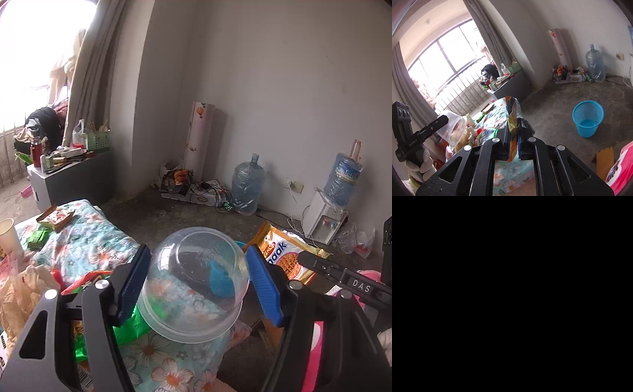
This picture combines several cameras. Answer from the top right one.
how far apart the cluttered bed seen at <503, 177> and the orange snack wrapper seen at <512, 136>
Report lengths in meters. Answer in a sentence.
Taking depth into account, the cluttered bed seen at <503, 177> and the orange snack wrapper seen at <512, 136> are 0.25 m apart.
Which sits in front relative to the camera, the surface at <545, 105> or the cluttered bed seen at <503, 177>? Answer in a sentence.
Between the surface at <545, 105> and the cluttered bed seen at <503, 177>, the one that comes first in depth is the cluttered bed seen at <503, 177>.
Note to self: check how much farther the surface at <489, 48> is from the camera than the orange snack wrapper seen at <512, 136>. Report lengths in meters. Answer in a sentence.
The extra depth of the surface at <489, 48> over the orange snack wrapper seen at <512, 136> is 1.20 m.
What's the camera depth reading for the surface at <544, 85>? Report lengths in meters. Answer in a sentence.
The distance between the lens and the surface at <544, 85> is 1.47 m.
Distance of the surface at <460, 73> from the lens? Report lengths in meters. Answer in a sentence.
The surface at <460, 73> lies at roughly 2.00 m from the camera.
